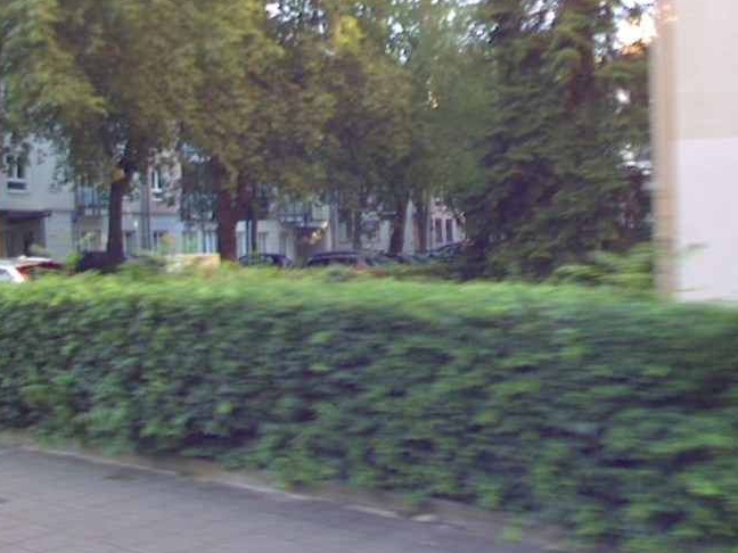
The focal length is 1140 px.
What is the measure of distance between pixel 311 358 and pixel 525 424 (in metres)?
1.41

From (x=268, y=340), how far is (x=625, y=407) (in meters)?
2.31

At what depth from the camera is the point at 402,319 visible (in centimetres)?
590

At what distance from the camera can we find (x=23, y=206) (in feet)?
149

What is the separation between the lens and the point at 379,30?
30.7m

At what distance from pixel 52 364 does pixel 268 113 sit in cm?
1721

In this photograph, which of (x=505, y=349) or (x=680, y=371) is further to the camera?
(x=505, y=349)

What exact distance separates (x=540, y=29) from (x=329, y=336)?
21219 millimetres

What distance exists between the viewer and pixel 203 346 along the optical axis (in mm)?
7005

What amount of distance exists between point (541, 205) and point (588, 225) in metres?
1.73

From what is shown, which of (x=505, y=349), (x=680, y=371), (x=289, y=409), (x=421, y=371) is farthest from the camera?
(x=289, y=409)

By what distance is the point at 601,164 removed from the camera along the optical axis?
24.5 metres

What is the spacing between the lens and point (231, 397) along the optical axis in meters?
6.86

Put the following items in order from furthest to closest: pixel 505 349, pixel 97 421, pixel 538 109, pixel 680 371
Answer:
1. pixel 538 109
2. pixel 97 421
3. pixel 505 349
4. pixel 680 371

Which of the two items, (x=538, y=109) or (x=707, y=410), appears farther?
(x=538, y=109)

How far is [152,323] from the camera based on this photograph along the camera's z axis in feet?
23.8

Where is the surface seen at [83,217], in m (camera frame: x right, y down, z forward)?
(-12.48, -2.50, 49.25)

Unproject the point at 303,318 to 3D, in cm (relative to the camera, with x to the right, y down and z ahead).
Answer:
(-37, 23, 647)

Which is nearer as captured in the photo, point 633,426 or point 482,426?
point 633,426

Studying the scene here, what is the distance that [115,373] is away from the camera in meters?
7.65

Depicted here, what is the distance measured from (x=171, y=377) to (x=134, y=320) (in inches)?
18.3

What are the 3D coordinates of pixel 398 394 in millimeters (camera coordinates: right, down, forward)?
(149, 597, 5961)

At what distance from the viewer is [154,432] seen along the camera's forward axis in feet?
23.9
